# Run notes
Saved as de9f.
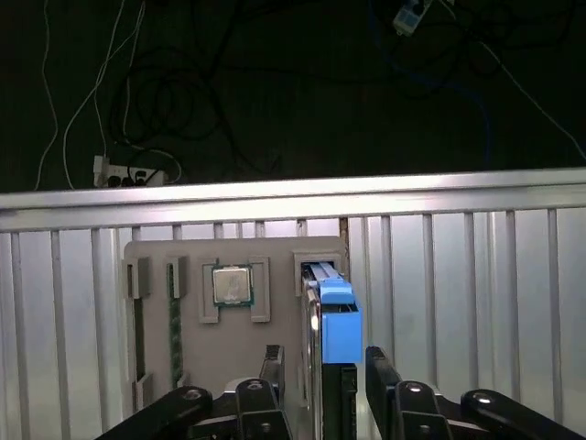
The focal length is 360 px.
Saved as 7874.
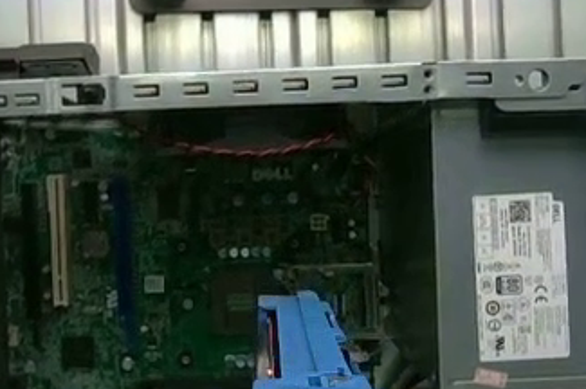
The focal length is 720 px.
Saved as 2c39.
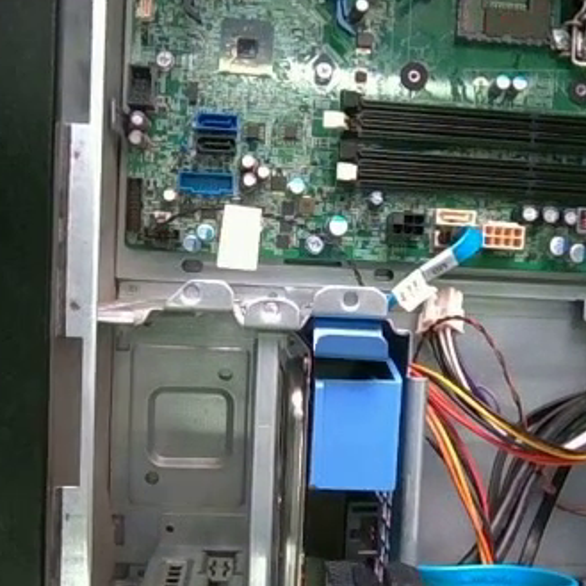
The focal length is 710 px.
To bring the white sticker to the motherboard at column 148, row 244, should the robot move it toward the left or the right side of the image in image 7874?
left

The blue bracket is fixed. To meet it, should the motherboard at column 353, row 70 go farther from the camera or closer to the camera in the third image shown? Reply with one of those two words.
closer

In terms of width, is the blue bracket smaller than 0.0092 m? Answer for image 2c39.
no

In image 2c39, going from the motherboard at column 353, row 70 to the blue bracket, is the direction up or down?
down

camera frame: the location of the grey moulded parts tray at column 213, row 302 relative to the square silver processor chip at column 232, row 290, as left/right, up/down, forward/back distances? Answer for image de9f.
left: 0.019 m, then down: 0.011 m, then forward: 0.002 m

